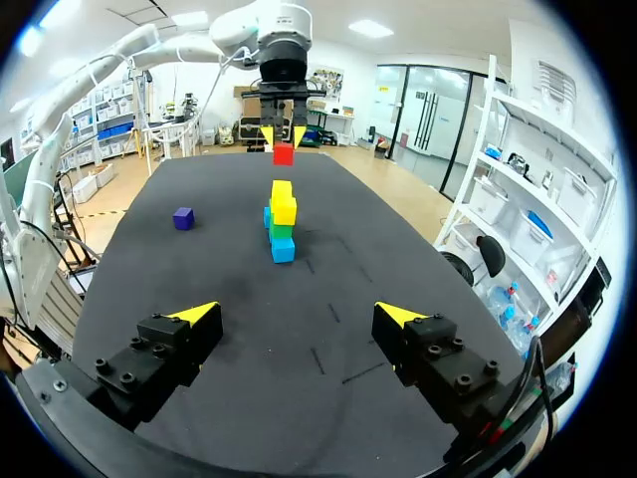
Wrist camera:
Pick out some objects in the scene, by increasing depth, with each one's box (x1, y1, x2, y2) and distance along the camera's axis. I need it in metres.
1. yellow cube: [271, 197, 297, 226]; 0.292 m
2. blue cube: [271, 238, 296, 264]; 0.310 m
3. green cube: [269, 212, 294, 240]; 0.313 m
4. yellow cube: [271, 180, 293, 202]; 0.330 m
5. purple cube: [173, 207, 194, 230]; 0.338 m
6. white plastic bin: [445, 223, 483, 270]; 1.259 m

